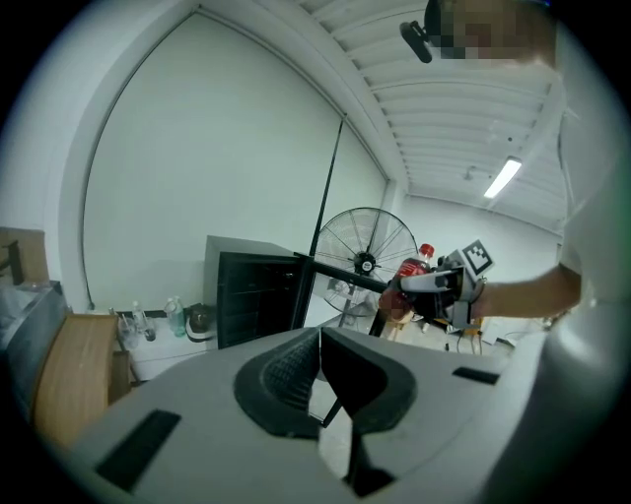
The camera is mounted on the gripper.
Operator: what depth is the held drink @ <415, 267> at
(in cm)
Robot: 24.1 cm
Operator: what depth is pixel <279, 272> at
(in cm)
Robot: 70.4 cm
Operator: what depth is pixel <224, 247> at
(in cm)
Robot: 49.0 cm
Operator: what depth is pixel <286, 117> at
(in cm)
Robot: 95.1 cm
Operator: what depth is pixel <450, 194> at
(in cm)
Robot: 258.6 cm
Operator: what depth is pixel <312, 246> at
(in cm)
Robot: 155.9 cm
